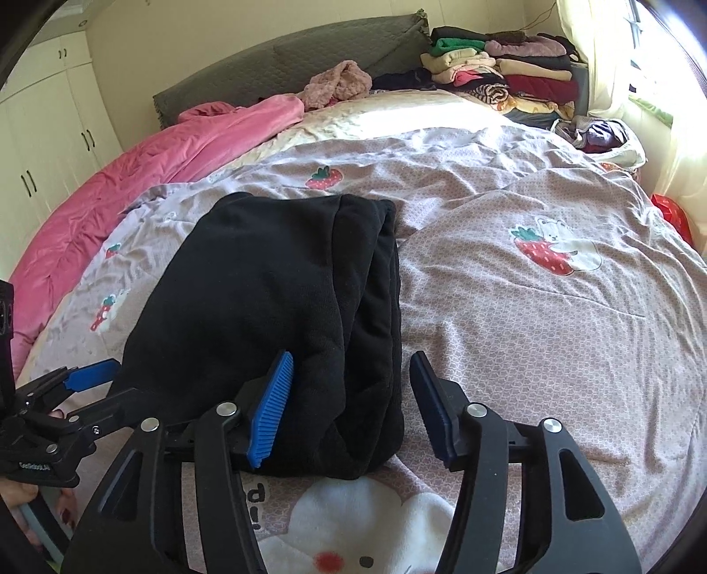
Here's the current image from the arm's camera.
which of the spot at pixel <200, 149> and the strawberry-print duvet at <530, 309> does the camera see from farther away
a: the strawberry-print duvet at <530, 309>
b: the spot at pixel <200, 149>

b: the spot at pixel <200, 149>

which of the spot at pixel <457, 160> and the spot at pixel <513, 473> does the camera see from farther away
a: the spot at pixel <457, 160>
b: the spot at pixel <513, 473>

a: the spot at pixel <457, 160>

which of the spot at pixel <439, 250> and the spot at pixel <304, 459> does the camera see from farther away
a: the spot at pixel <439, 250>
b: the spot at pixel <304, 459>

a: the spot at pixel <439, 250>

which of the spot at pixel <155, 319> and the spot at pixel <451, 503> does the camera see from farther away
a: the spot at pixel <451, 503>
b: the spot at pixel <155, 319>

b: the spot at pixel <155, 319>

I need the actual distance from the strawberry-print duvet at <530, 309> to the spot at pixel <155, 319>, not the on-screen one.
a: 53.3cm
b: 12.1cm
c: 25.4cm
d: 5.7cm

c: 25.4cm

What's the spatial distance between the spot at pixel <304, 459> and the spot at pixel <200, 149>?
a: 139.0cm
b: 63.9cm
c: 94.3cm
d: 205.0cm

c: 94.3cm

How far off is the spot at pixel <439, 250> from the spot at pixel <513, 473>?
a: 29.7cm
b: 80.7cm
c: 18.1cm
d: 49.0cm

c: 18.1cm

